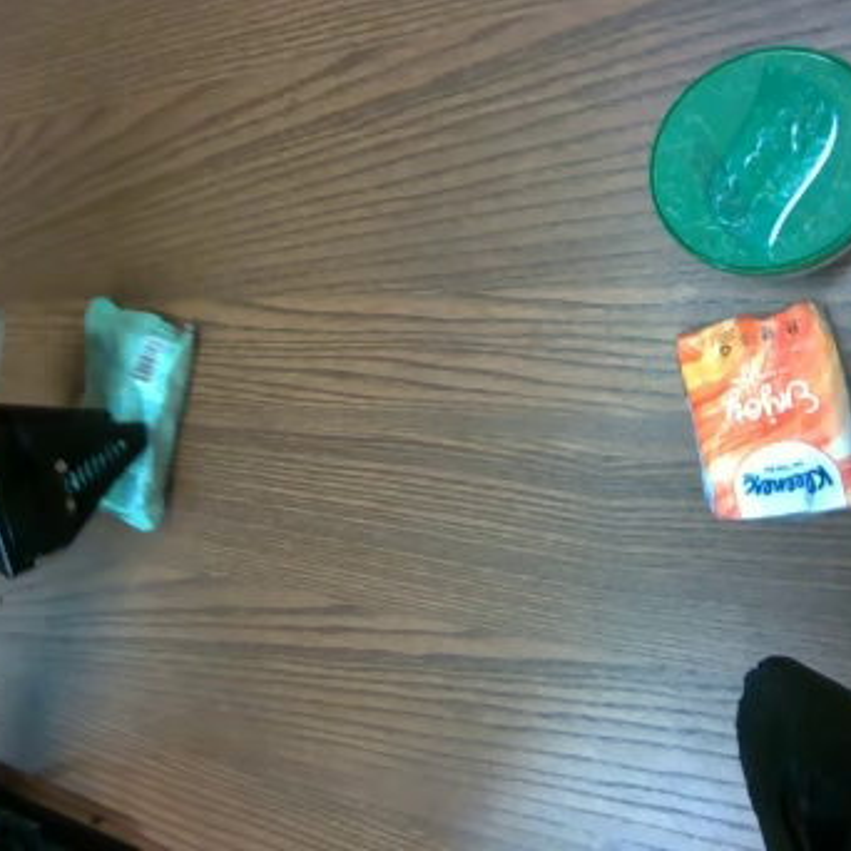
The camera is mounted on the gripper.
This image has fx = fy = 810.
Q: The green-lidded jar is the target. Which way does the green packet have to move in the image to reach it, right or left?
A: right
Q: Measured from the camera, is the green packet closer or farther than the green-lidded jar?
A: farther
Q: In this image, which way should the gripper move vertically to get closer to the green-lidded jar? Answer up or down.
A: up
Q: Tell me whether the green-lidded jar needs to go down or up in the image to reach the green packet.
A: down
